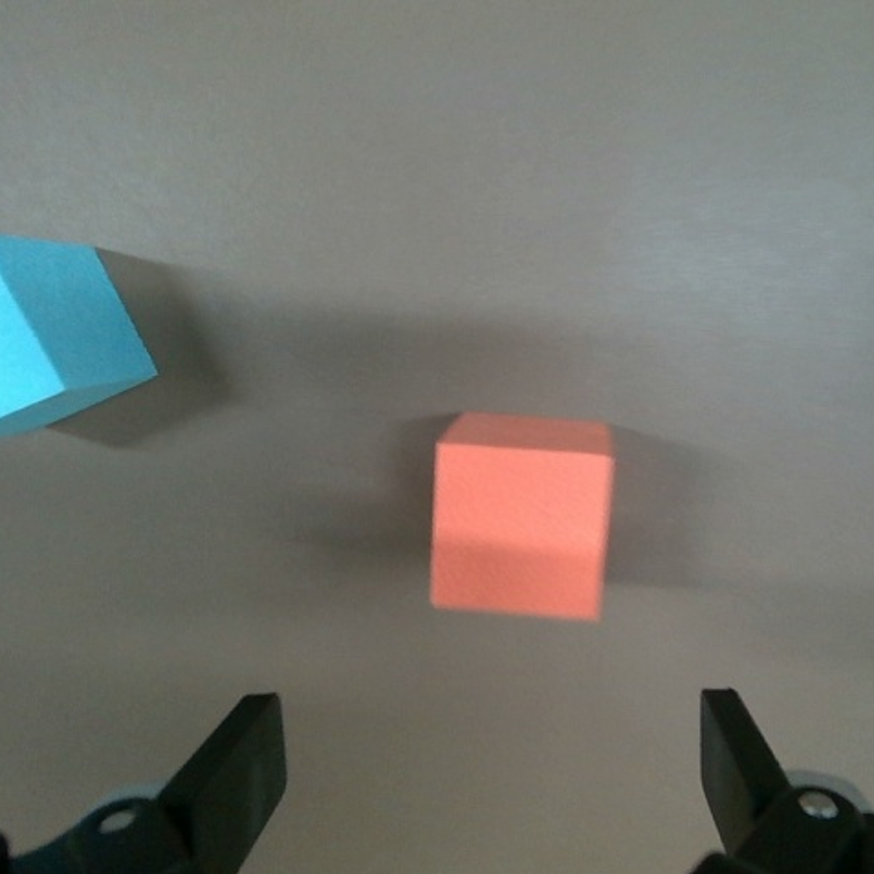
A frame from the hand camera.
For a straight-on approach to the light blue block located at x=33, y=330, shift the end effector 16.5 cm left and 8.9 cm up.
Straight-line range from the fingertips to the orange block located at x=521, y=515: 7.4 cm.
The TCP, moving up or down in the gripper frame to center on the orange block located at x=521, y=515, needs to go 2.9 cm up.
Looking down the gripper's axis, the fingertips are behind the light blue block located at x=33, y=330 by 9.3 cm.
